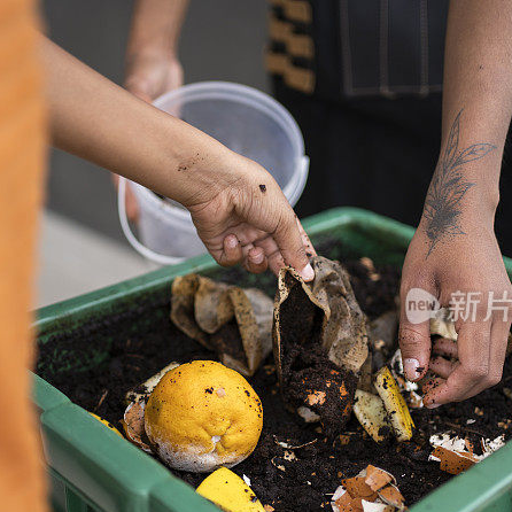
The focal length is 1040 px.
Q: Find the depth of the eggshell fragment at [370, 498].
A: Approximately 61.0 cm
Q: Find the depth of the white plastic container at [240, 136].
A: Approximately 93.7 cm
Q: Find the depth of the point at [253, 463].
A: Approximately 65.9 cm
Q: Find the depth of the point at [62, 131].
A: Approximately 57.0 cm
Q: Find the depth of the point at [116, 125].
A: Approximately 58.4 cm
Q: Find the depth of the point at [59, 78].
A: Approximately 55.8 cm
